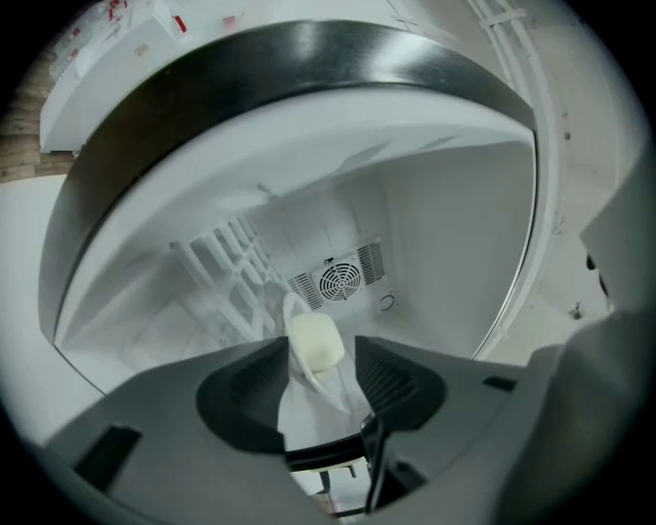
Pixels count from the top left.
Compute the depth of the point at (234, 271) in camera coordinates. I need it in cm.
9.5 cm

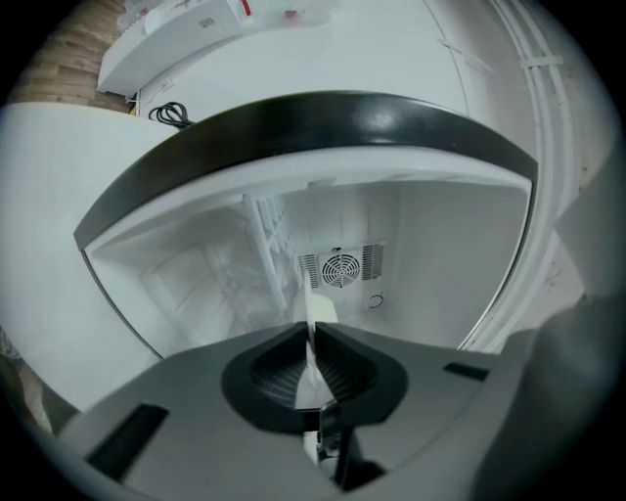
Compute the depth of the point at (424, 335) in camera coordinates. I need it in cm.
22.3 cm

